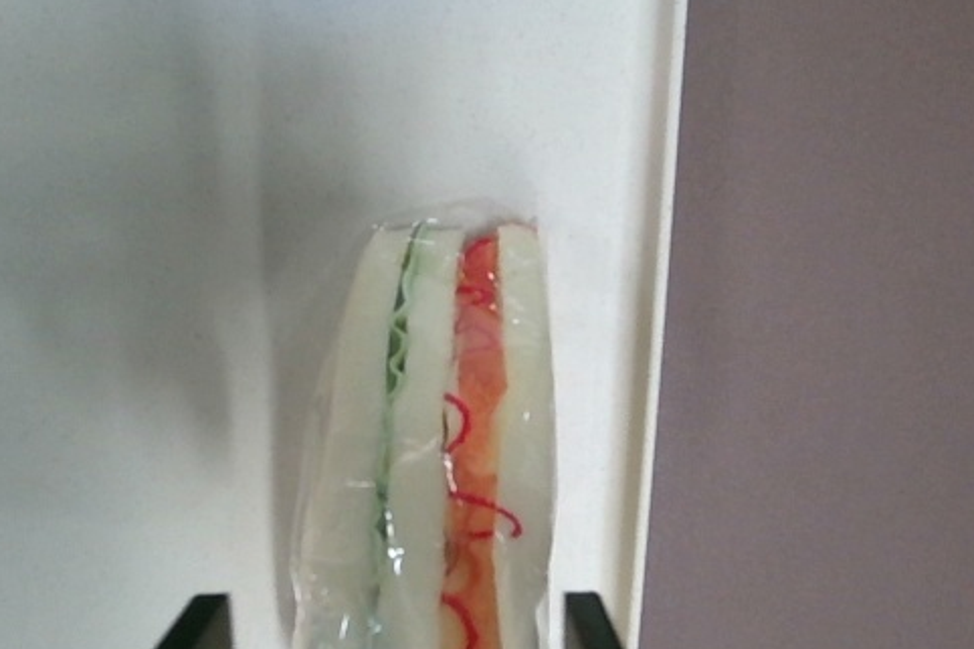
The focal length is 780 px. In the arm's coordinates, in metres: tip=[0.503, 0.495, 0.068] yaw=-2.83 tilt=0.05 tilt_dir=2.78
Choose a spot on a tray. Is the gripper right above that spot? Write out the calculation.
Tray: pixel (39, 166)
Where the gripper would land: (402, 616)
Gap right in the image ≈ -0.097 m
Gap up in the image ≈ 0.095 m
Image right, in the arm's axes = (cos(yaw), sin(yaw)) = (cos(-2.83), sin(-2.83)) = (-0.952, -0.307)
Image up, in the arm's axes = (-sin(yaw), cos(yaw)) = (0.307, -0.952)
Move = gap right * image right + gap up * image up = -0.097 * (-0.952, -0.307) + 0.095 * (0.307, -0.952) = (0.122, -0.061) m
Target = tip + move = (0.503, 0.495) + (0.122, -0.061) = (0.625, 0.434) m
Distance to move = sqrt(0.122^2 + (-0.061)^2) = 0.136 m
Lined up (within 0.02 m)? 0.136 >= 0.02, so no
